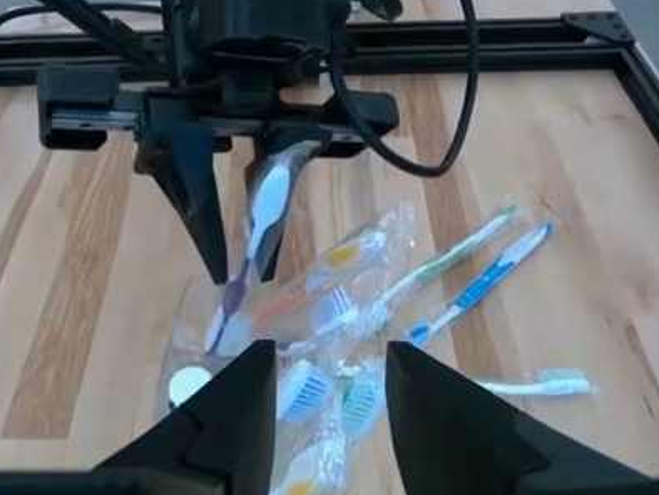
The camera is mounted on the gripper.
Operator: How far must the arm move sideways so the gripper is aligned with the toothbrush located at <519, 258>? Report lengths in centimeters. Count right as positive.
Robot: 17.4
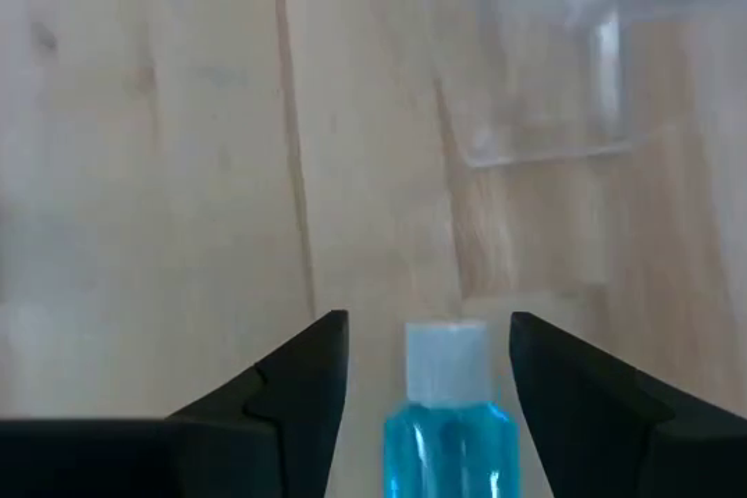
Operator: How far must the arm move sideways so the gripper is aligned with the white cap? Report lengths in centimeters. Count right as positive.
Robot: 0.4
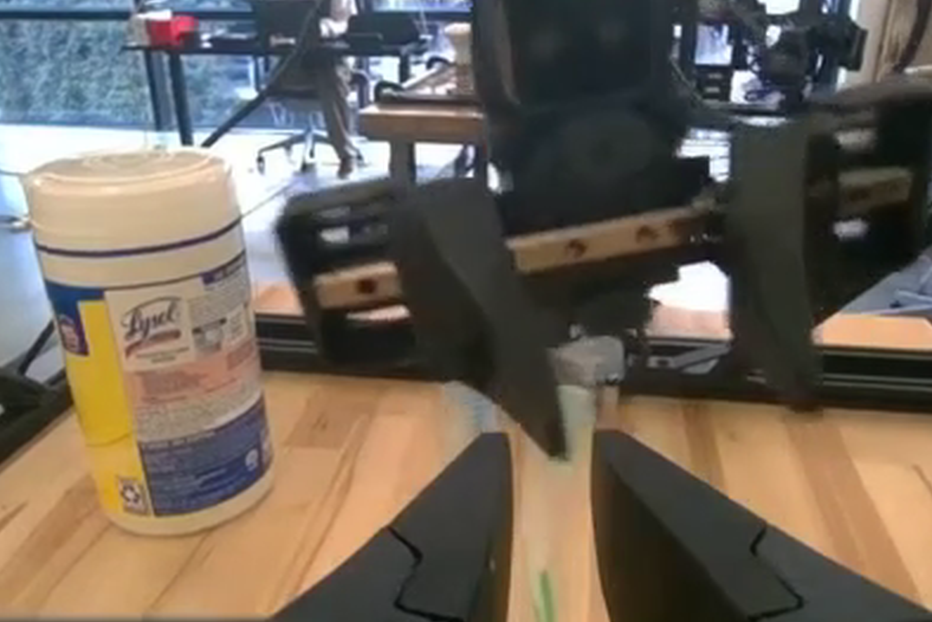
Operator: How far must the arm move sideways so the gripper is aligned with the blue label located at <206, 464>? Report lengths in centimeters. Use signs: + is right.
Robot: -17.6
